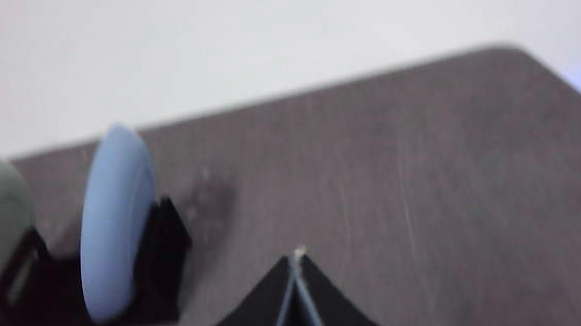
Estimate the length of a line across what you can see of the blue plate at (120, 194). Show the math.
True span ≈ 16.8 cm
Edge pixels: (93, 320), (134, 132)
Span in pixels = √((134 − 93)² + (320 − 132)²) = 192 px
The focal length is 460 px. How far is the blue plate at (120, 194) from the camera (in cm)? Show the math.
Distance from the camera = focal length × true span / span in pixels = 460 × 16.8 / 192 = 40.2 cm
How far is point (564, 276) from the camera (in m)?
0.425
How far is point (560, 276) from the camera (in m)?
0.426
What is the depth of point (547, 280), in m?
0.424
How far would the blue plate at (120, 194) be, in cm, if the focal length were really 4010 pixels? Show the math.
Distance from the camera = focal length × true span / span in pixels = 4010 × 16.8 / 192 = 350.9 cm
